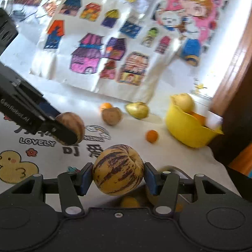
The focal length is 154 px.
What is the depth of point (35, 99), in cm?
21.5
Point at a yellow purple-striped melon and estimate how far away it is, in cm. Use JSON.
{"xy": [118, 169], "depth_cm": 11.9}
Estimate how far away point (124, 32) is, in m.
0.341
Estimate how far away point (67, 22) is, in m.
0.286
